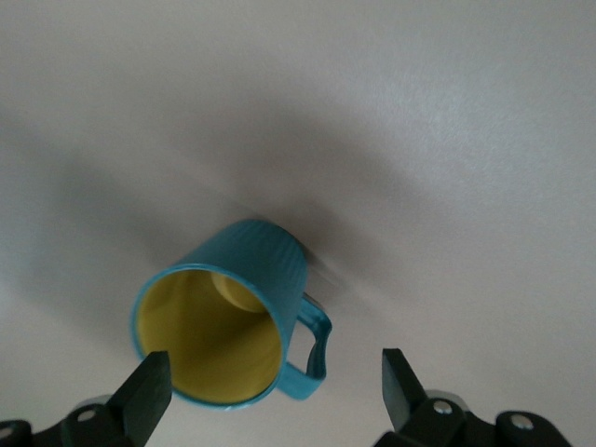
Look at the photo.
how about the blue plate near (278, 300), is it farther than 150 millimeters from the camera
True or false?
The camera can't see the blue plate from here.

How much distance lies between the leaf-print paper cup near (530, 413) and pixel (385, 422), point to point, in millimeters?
I can't answer that: there isn't a leaf-print paper cup in the photo.

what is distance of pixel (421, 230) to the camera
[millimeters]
about 235 millimeters

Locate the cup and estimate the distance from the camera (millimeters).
(228, 318), 254 millimeters

